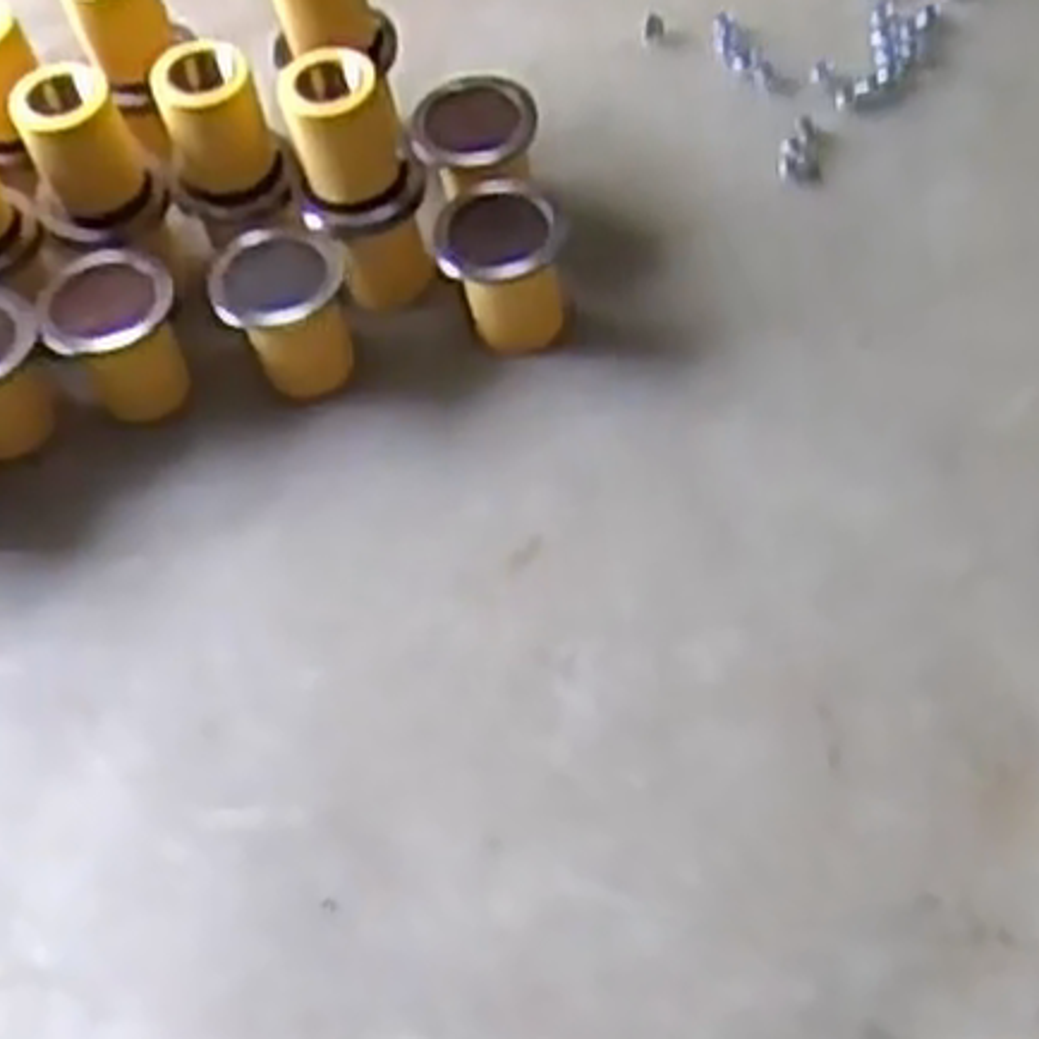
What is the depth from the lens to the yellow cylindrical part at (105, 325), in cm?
42.1
